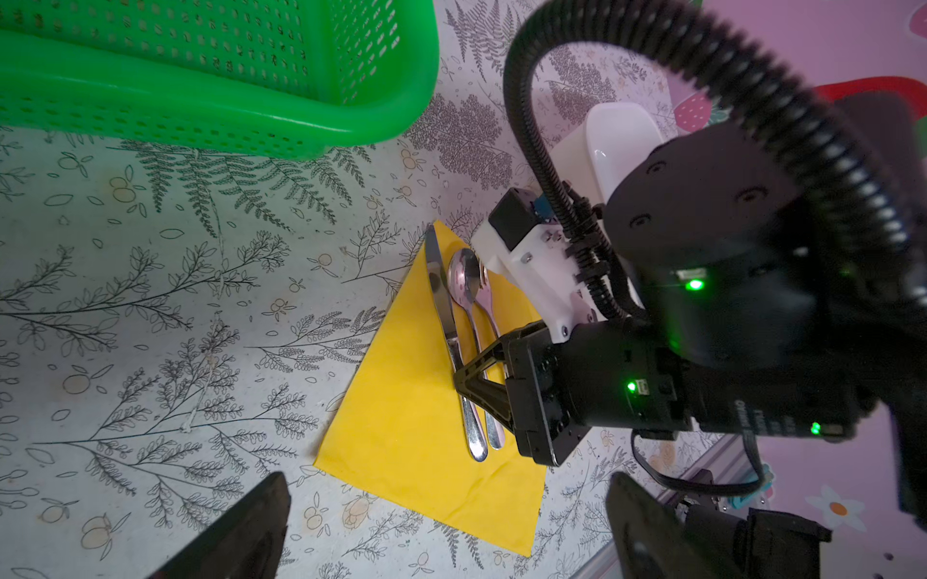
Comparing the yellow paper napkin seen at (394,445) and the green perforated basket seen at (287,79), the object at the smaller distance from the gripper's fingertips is the yellow paper napkin.
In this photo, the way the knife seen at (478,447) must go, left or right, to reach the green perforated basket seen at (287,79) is left.
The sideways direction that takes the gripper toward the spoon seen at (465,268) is right.
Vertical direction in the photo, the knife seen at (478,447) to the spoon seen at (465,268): up.
